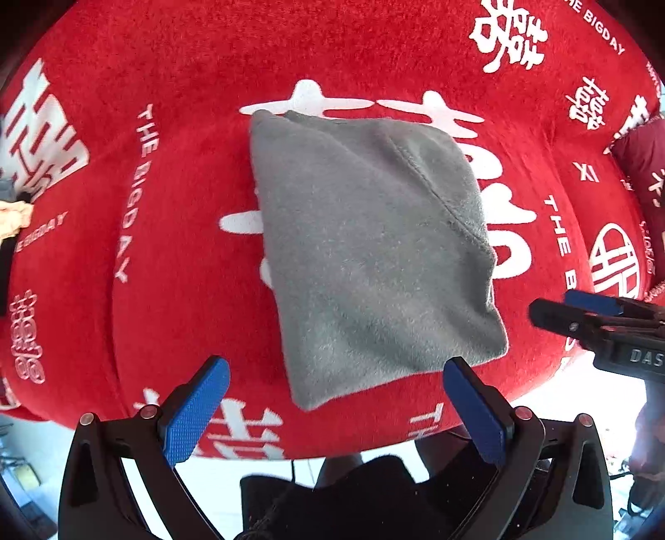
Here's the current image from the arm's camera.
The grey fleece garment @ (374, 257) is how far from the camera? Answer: About 20.5 centimeters.
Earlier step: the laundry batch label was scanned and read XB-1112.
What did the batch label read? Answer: XB-1112
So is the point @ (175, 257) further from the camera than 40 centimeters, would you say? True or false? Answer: False.
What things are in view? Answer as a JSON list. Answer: ["grey folded fabric", "red blanket with white lettering", "black gripper jaws with blue pads", "second black gripper", "dark red cushion-like item", "white floor"]
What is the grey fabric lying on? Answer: The grey fabric is lying on a red blanket with white lettering.
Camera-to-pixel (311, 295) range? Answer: About 19.4 centimeters.
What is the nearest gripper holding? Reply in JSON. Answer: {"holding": null}
